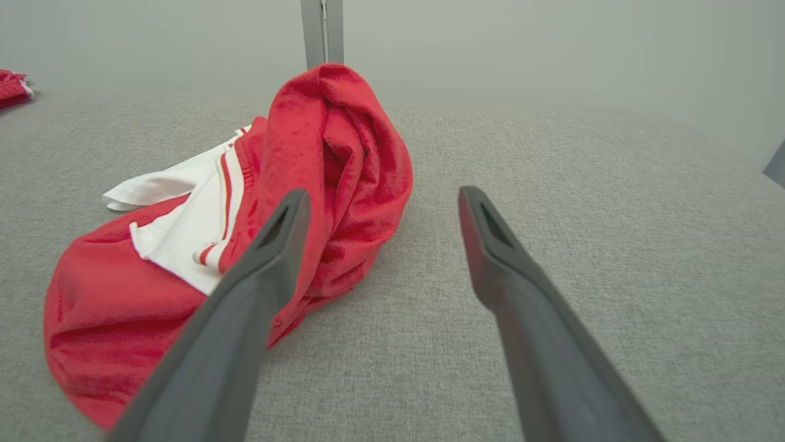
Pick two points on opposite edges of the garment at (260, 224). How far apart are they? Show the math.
True span ≈ 20.5 cm
Opposite edges: (47, 355), (401, 139)
Span in the image = √((401 − 47)² + (355 − 139)²) = 415 px
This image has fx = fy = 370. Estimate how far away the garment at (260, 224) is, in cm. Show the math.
Distance = focal length × true span ÷ span in the image = 370 × 20.5 ÷ 415 = 18.3 cm
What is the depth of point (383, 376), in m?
0.18
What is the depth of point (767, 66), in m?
0.67
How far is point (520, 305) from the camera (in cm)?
7.0
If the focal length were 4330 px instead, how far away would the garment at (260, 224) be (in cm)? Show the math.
Distance = focal length × true span ÷ span in the image = 4330 × 20.5 ÷ 415 = 213.9 cm
